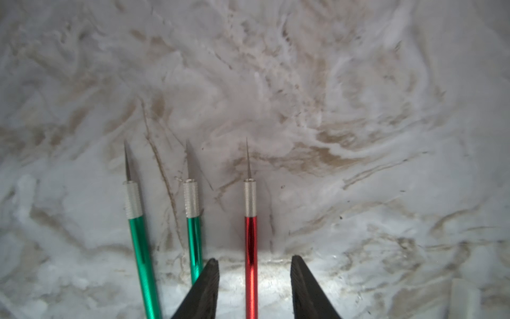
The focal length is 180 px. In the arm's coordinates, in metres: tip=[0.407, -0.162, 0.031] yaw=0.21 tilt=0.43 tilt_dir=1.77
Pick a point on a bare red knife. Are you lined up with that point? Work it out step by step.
Bare red knife: at (250, 234)
Spot straight below the gripper: (252, 252)
Offset right in the picture ~ -0.001 m
Offset up in the picture ~ 0.010 m
Picture right, in the arm's axes = (cos(yaw), sin(yaw)) = (cos(0.21), sin(0.21)) = (0.978, 0.208)
Picture up, in the arm's axes = (-sin(yaw), cos(yaw)) = (-0.208, 0.978)
Move = offset right * picture right + offset up * picture up = -0.001 * (0.978, 0.208) + 0.010 * (-0.208, 0.978) = (-0.003, 0.010) m
Target = tip + move = (0.407, -0.162) + (-0.003, 0.010) = (0.404, -0.152) m
Distance to move = sqrt((-0.003)**2 + 0.010**2) = 0.010 m
Lined up (within 0.02 m)? 0.010 < 0.02, so yes
